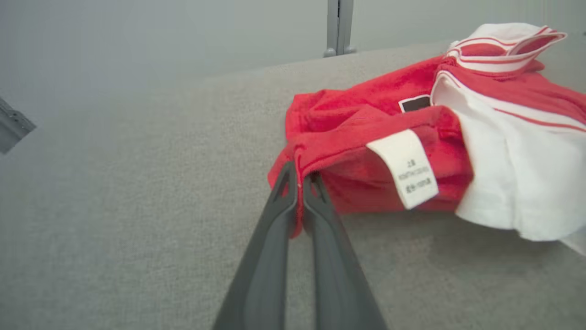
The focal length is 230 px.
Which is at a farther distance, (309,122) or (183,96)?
(183,96)

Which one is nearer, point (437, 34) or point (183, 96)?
point (183, 96)

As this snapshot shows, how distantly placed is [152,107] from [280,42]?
481 mm

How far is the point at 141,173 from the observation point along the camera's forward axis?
20.5cm

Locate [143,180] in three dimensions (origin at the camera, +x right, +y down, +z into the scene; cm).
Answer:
(-13.5, 2.1, 19.8)

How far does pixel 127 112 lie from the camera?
0.934ft

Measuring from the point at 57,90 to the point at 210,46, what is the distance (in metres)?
0.467

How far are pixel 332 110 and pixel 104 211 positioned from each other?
0.696 ft

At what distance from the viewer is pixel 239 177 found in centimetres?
19.1

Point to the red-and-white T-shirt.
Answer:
(366,110)

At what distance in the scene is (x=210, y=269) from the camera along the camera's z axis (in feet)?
0.474

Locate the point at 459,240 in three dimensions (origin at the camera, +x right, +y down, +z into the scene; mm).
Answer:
(111, 56, 144)

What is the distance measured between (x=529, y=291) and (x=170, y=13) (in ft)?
2.497

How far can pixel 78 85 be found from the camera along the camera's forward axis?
61.5 centimetres

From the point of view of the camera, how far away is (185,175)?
0.649ft

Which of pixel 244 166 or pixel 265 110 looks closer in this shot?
pixel 244 166

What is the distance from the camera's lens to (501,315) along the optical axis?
0.118m

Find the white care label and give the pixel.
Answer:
(407, 169)

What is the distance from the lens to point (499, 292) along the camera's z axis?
12.5 centimetres
